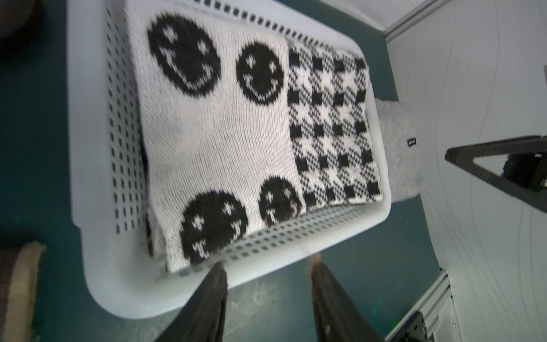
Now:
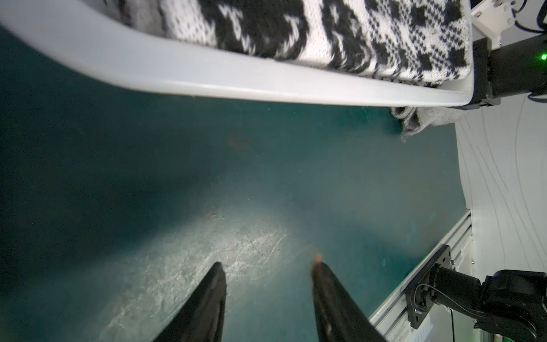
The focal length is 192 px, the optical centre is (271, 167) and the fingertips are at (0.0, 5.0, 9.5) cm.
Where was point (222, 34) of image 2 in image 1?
[194, 259]
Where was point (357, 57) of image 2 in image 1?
[288, 219]
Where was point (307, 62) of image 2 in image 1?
[250, 235]
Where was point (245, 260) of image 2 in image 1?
out of view
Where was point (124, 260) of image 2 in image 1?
out of view
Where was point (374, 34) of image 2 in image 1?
[305, 188]
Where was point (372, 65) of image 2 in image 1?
[303, 210]
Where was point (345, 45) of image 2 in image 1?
[276, 215]
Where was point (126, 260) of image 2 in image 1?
out of view
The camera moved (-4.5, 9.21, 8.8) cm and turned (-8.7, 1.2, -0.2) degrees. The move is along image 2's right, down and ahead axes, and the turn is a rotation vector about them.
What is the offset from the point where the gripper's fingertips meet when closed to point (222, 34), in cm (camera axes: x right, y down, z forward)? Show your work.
In image 1: (194, 259)
Lens distortion: small, but non-square pixels can throw off triangulation
Estimated depth ≈ 7.5 cm
Right of the camera ≈ -1.9 cm
Down from the camera ≈ -4.9 cm
From the fingertips = (right, down, depth) − fingertips = (-1.9, -4.9, 7.5) − (0.0, 5.0, 9.5) = (-1.9, -9.9, -2.0) cm
If I closed now, would that point be between the fingertips? no
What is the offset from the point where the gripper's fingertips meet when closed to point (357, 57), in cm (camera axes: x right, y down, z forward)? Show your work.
In image 1: (288, 219)
Lens distortion: small, but non-square pixels can throw off triangulation
Estimated depth ≈ 13.4 cm
Right of the camera ≈ 6.0 cm
Down from the camera ≈ -7.2 cm
From the fingertips = (right, down, depth) − fingertips = (6.0, -7.2, 13.4) − (0.0, 5.0, 9.5) = (6.0, -12.2, 3.9) cm
If I closed now, would that point be between the fingertips? no
